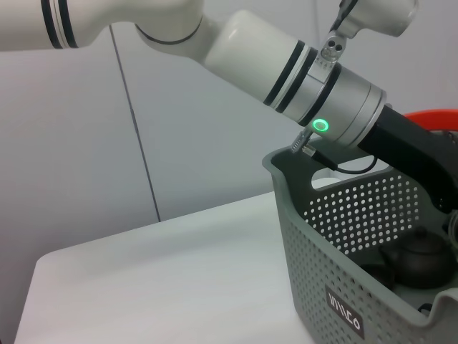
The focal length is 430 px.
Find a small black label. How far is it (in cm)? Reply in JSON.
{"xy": [338, 304], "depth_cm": 35.5}
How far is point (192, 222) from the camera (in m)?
0.775
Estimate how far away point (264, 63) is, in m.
0.367
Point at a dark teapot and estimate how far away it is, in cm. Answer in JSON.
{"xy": [422, 259], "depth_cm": 50.4}
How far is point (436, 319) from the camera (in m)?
0.239
